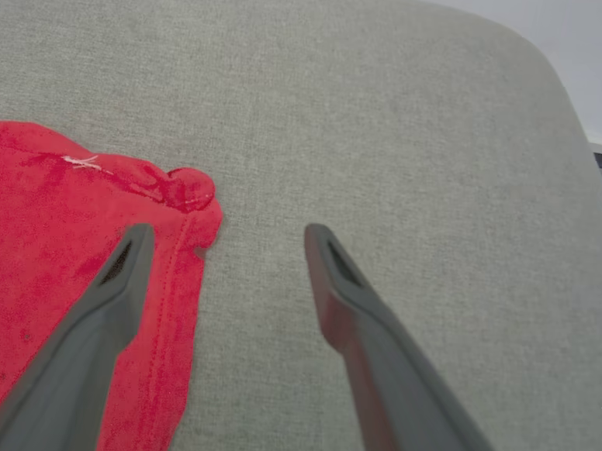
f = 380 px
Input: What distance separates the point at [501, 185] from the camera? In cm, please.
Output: 26.6
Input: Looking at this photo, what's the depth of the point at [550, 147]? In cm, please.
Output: 29.8
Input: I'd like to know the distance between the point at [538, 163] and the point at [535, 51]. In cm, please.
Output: 12.9
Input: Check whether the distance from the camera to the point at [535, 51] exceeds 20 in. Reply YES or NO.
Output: NO
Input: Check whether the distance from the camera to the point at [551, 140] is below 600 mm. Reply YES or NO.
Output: YES
